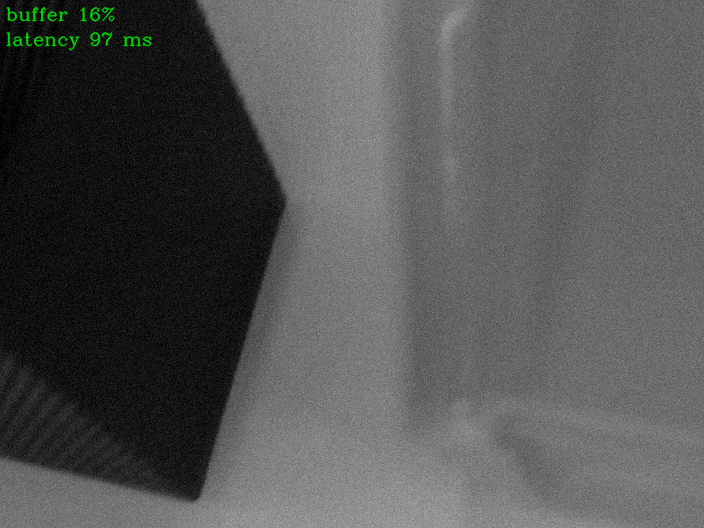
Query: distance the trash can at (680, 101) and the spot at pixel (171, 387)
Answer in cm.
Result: 12.2 centimeters
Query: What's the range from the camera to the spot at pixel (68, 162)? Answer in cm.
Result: 16.7 centimeters
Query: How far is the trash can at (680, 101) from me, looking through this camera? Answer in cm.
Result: 26.1 centimeters
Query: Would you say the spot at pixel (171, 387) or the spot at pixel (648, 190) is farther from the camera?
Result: The spot at pixel (648, 190)
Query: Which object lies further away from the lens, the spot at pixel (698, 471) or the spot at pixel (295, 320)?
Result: The spot at pixel (295, 320)
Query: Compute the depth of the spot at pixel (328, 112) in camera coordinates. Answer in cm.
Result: 27.8 centimeters
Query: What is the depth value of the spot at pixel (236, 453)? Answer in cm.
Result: 24.7 centimeters
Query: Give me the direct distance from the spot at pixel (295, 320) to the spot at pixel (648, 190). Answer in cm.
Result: 7.6 centimeters
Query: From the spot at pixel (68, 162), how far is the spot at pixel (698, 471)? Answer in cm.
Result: 9.8 centimeters
